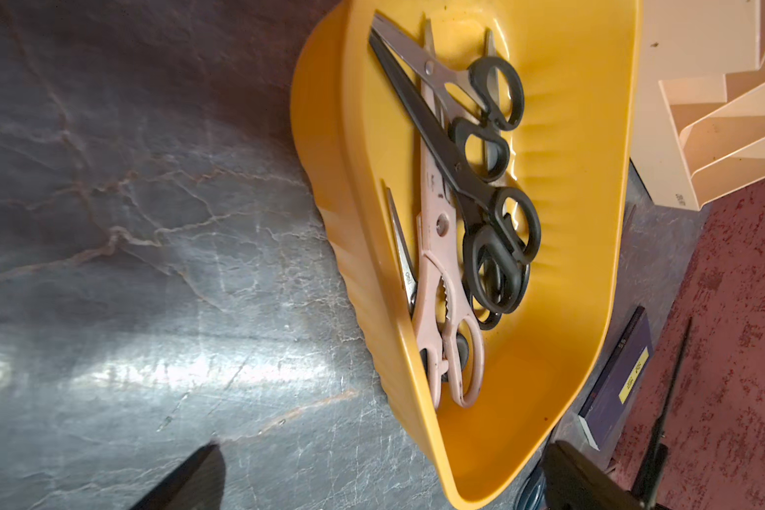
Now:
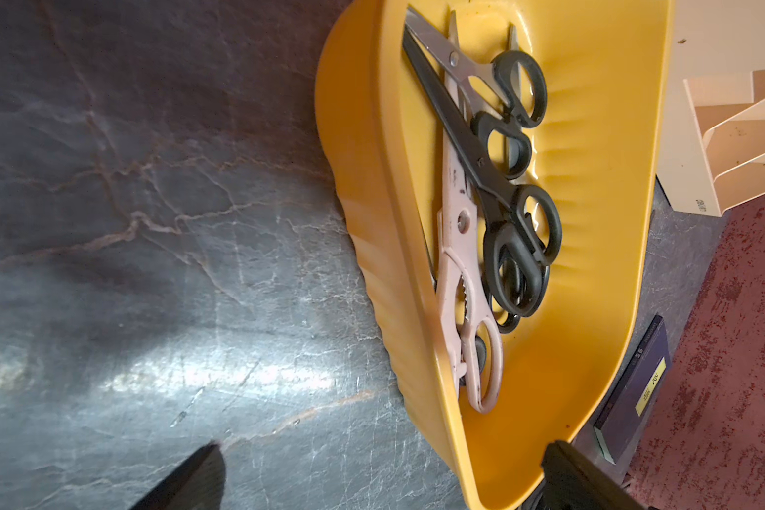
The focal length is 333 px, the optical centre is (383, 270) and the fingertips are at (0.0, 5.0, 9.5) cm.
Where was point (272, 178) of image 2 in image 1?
[250, 189]
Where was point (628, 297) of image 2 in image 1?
[604, 292]
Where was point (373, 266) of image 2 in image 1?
[351, 272]
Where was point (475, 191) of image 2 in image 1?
[453, 195]
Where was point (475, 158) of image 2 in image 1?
[452, 163]
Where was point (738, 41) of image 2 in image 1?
[708, 45]
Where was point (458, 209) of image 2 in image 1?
[437, 213]
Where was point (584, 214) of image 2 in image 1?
[562, 213]
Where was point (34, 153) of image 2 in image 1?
[11, 174]
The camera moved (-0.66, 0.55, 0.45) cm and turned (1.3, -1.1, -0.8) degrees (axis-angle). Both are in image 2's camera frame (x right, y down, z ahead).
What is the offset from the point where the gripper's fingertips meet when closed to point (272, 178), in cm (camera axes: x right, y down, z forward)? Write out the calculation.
Same point in image 1: (250, 189)
Lens distortion: small
With the camera's turn undone = (250, 189) rotated by (-1.3, 1.1, 0.8) degrees = (259, 196)
Parallax in y = 196 - 178 = 18 px
Pixels from centre = 196 - 270 = -74 px
Depth = (focal length × move down - pixels from centre × move ahead) / parallax = (333 × 0.55 - (-74) × 0.45) / 18 = (183.15 - (-33.3)) / 18 = 216.45 / 18 = 12.0 cm
Right of the camera ≈ -4.0 cm
Down from the camera ≈ -3.1 cm
Offset = (right, down, depth) - fingertips = (-4.0, -3.1, 12.0) - (0.0, 5.0, 9.5) = (-4.0, -8.1, 2.5) cm
If I closed now, would that point be between the fingertips? no
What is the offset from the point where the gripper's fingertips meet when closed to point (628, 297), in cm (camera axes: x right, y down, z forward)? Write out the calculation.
Same point in image 1: (604, 292)
Lens distortion: small
With the camera's turn undone = (604, 292) rotated by (-1.3, 1.1, 0.8) degrees = (613, 303)
Parallax in x = 613 - 628 = -15 px
Pixels from centre = 613 - 383 = 230 px
Depth = (focal length × move right - pixels from centre × move ahead) / parallax = (333 × (-0.66) - 230 × 0.45) / (-15) = (-219.78 - 103.5) / (-15) = -323.28 / (-15) = 21.6 cm
Right of the camera ≈ 16.0 cm
Down from the camera ≈ 1.6 cm
Offset = (right, down, depth) - fingertips = (16.0, 1.6, 21.6) - (0.0, 5.0, 9.5) = (16.0, -3.4, 12.1) cm
If I closed now, would that point be between the fingertips? no
